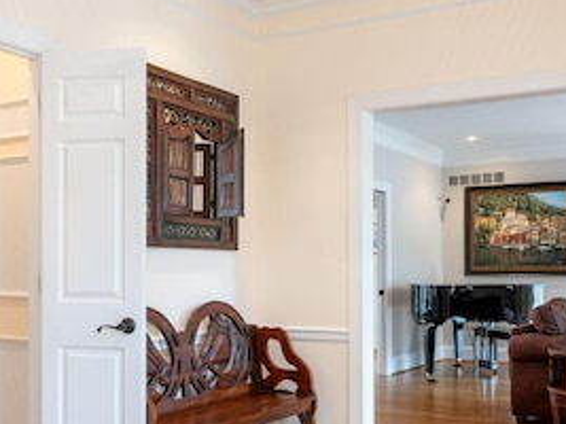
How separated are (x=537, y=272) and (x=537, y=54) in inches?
222

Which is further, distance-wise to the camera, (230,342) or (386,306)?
(386,306)

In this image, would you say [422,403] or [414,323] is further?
[414,323]

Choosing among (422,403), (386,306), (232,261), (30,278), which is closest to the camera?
(30,278)

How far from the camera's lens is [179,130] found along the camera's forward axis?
3949 mm

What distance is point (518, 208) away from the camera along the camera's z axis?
29.2 feet

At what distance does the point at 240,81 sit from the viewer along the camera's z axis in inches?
176

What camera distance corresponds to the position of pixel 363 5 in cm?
421

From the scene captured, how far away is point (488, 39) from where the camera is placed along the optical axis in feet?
12.4

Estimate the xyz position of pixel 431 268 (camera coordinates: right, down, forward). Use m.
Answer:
(1.92, 0.73, 9.05)

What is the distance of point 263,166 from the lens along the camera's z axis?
4.52 m

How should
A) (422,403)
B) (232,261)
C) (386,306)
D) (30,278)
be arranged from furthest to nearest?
(386,306) → (422,403) → (232,261) → (30,278)

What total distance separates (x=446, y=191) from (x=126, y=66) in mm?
6808

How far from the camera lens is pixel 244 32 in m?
4.53

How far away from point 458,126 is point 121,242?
5.26 m

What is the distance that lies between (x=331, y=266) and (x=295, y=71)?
3.97ft

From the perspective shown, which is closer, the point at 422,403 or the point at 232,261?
the point at 232,261

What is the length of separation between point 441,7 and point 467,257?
5.78 metres

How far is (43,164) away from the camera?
11.0 ft

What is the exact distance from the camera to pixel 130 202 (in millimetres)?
3230

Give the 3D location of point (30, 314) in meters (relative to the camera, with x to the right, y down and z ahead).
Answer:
(-1.14, 0.48, 3.43)

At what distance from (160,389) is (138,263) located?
0.80 metres

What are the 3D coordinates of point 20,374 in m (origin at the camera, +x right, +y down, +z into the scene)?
(-1.28, 0.81, 3.69)
